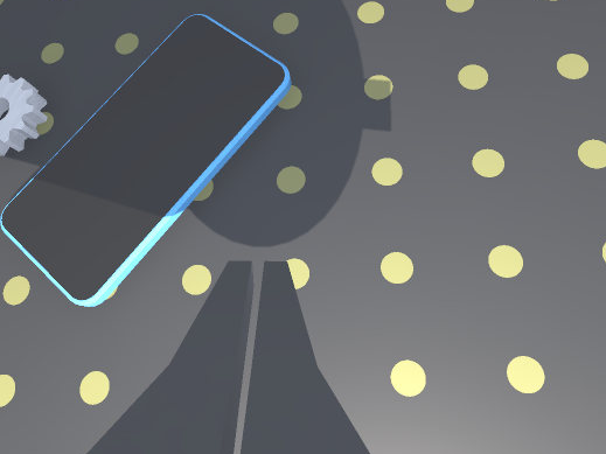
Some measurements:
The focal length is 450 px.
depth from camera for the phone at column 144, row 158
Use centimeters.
20.9 centimeters.
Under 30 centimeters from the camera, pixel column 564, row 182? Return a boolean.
True
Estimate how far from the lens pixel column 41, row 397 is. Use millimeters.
193 millimeters.
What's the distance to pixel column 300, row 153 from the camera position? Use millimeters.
208 millimeters.
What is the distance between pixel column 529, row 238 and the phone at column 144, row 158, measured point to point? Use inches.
6.8 inches.
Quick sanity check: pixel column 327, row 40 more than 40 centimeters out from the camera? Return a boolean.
False
